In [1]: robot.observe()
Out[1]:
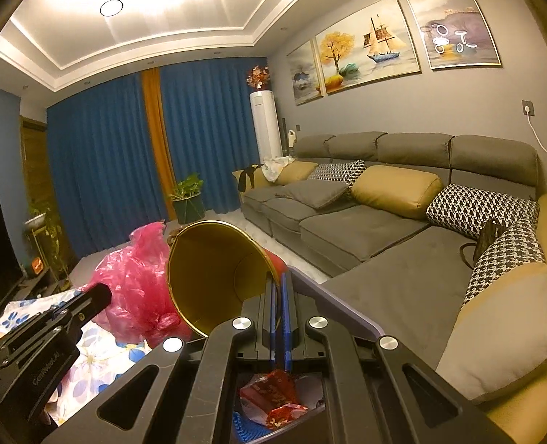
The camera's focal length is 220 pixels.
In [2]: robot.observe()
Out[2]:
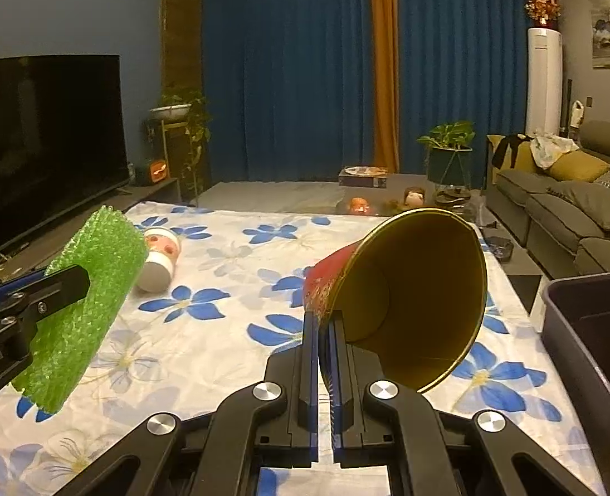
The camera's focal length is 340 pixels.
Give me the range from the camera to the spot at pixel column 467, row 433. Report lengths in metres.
~0.067 metres.

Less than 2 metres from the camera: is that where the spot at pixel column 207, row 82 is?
No.

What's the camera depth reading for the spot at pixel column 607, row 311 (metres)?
~0.328 metres.

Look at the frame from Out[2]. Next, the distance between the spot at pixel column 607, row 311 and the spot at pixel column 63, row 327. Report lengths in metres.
~0.571 metres.

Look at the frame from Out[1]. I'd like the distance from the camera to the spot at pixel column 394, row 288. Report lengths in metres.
~0.657 metres.

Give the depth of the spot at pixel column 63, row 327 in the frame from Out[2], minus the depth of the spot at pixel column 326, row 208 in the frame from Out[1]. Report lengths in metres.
-1.428 metres.

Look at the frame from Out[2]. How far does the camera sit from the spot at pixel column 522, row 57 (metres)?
~2.498 metres.

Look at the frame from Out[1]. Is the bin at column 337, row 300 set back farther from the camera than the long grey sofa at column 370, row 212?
No.

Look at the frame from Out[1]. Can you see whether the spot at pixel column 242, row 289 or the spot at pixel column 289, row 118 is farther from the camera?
The spot at pixel column 289, row 118.

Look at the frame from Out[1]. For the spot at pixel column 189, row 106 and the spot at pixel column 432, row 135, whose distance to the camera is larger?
The spot at pixel column 189, row 106.

